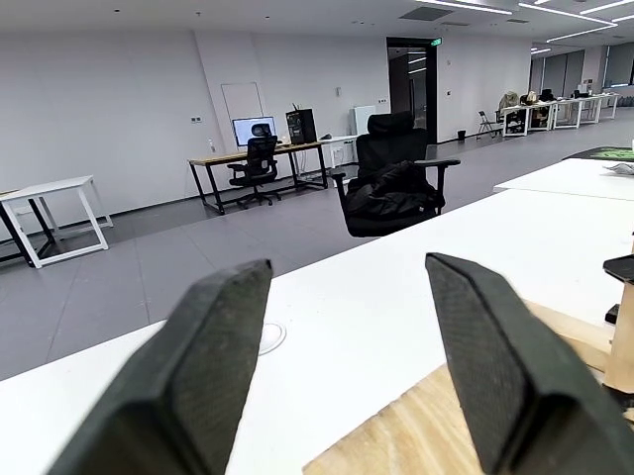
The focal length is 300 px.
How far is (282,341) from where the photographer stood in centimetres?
36.1

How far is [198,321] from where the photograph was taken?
0.06m

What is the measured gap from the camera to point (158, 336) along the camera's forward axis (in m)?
0.06

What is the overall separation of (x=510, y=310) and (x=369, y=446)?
0.621 ft

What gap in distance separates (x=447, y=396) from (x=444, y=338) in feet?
0.59

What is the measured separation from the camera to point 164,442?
0.172 ft

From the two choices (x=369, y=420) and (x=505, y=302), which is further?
(x=369, y=420)

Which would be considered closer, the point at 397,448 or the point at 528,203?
the point at 397,448

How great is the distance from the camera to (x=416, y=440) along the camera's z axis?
20.4 centimetres

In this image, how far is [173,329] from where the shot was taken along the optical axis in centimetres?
6.1

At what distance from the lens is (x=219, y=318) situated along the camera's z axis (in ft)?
0.22

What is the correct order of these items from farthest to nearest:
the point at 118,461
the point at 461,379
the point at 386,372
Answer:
the point at 386,372
the point at 461,379
the point at 118,461

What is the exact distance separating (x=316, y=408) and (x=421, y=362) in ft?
0.39

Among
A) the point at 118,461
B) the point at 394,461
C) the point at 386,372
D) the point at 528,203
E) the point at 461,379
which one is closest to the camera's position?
the point at 118,461

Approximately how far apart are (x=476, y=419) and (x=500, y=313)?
0.084 feet

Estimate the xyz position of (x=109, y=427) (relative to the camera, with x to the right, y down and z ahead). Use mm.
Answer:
(-34, 27, 47)

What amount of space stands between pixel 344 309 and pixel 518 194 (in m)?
0.64

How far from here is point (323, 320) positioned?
1.291 feet

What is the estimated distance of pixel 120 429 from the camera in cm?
4.8

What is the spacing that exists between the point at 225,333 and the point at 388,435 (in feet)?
0.63

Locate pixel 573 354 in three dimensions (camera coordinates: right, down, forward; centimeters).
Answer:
(4.3, 1.8, 5.3)

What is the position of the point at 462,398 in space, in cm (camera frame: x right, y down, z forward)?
(3.3, 3.6, 7.5)

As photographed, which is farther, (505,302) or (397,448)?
(397,448)
